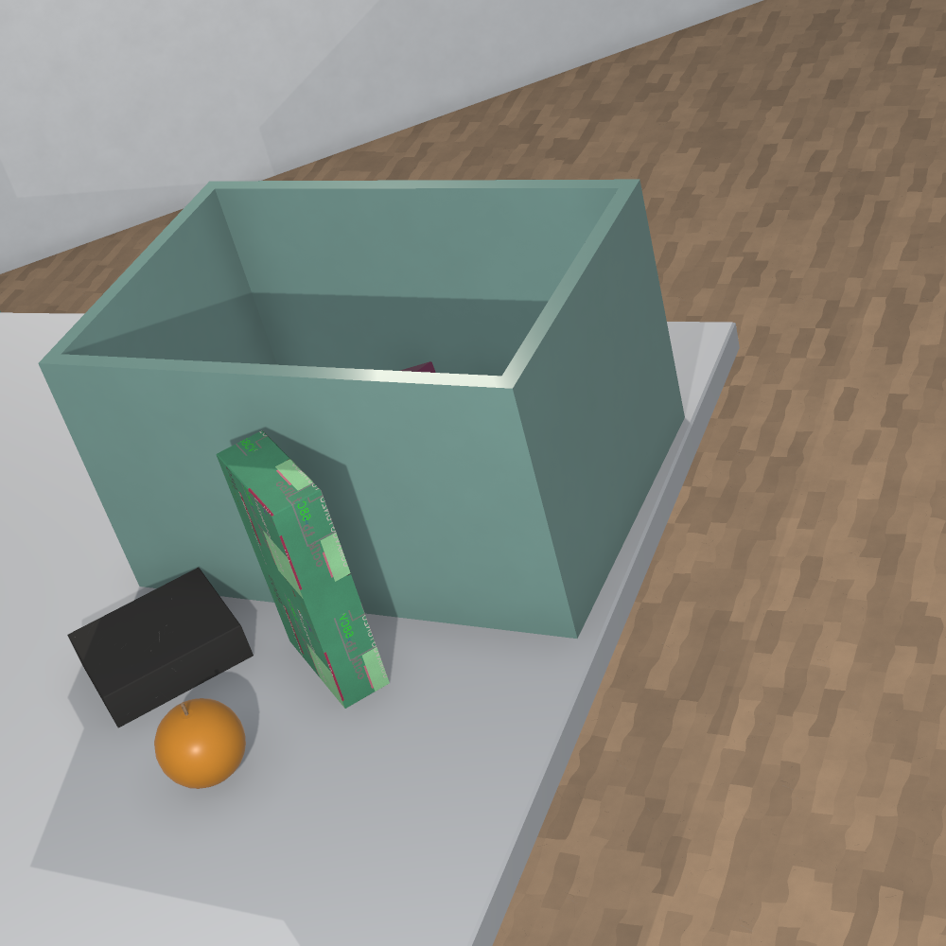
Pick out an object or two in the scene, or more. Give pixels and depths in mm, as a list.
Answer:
- box (304, 567): 1151 mm

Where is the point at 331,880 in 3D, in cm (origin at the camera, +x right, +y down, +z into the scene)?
(-9.0, 25.9, 110.4)

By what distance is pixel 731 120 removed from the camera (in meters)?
3.42

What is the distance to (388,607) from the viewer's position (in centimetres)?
128.8

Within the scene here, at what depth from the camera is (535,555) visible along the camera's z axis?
3.906 feet

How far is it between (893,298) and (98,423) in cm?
181.9

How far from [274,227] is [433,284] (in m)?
0.14

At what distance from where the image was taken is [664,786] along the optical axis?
2.10 meters

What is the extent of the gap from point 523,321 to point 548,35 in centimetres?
246.3

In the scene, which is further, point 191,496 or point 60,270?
point 60,270

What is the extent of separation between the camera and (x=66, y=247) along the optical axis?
3.62 meters

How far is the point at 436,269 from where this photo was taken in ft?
4.56

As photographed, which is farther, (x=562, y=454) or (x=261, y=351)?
(x=261, y=351)

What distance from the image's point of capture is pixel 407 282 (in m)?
1.41

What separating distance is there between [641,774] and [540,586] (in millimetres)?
975

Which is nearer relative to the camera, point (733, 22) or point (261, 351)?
point (261, 351)

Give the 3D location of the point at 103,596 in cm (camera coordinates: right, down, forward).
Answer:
(-29.7, 9.9, 139.3)

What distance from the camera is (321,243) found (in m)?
1.42
